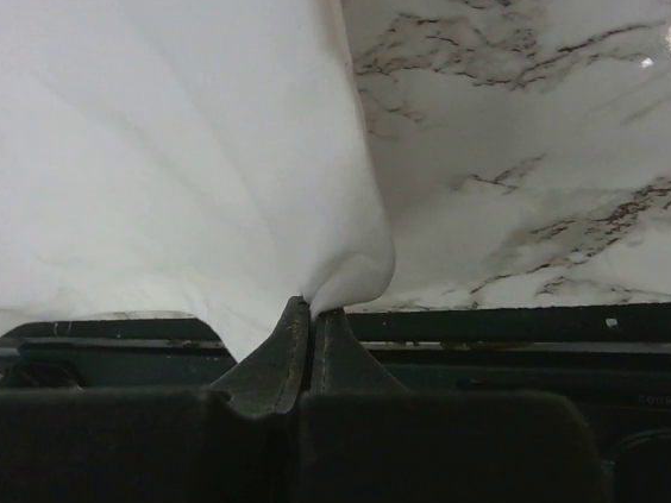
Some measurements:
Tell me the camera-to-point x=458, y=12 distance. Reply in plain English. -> Approximately 14.0 cm.
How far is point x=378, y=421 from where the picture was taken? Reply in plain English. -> Looks like 3.3 cm.
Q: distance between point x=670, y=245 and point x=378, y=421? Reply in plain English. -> Straight line: 16.3 cm.
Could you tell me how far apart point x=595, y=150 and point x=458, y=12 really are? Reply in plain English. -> Roughly 6.1 cm in a straight line.
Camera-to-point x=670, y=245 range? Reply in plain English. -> I'd estimate 15.4 cm.
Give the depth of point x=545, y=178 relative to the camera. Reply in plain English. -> Roughly 15.9 cm from the viewpoint.
